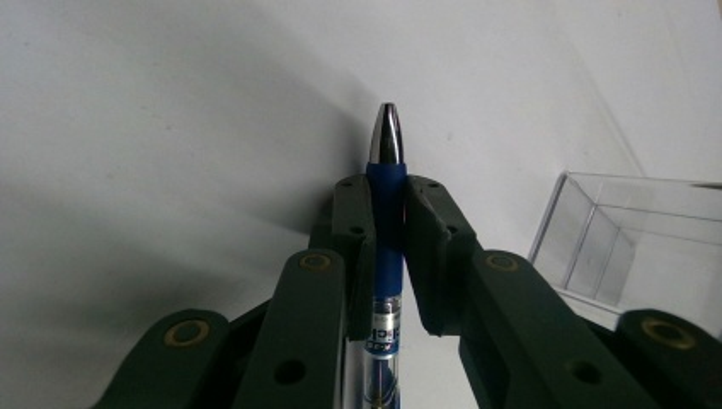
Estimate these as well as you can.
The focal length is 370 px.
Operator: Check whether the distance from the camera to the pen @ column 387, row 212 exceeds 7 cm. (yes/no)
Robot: yes
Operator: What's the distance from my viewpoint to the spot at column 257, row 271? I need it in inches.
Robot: 4 in
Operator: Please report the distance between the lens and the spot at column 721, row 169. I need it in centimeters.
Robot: 34 cm
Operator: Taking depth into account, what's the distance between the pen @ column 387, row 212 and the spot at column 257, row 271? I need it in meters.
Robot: 0.04 m
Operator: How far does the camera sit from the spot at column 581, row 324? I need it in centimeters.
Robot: 6 cm
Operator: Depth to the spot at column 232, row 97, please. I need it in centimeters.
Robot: 9 cm
